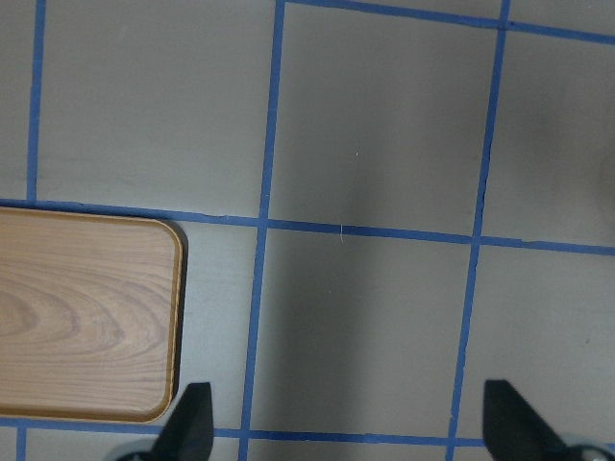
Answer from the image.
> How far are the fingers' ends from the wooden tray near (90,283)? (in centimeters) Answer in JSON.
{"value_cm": 40.0}
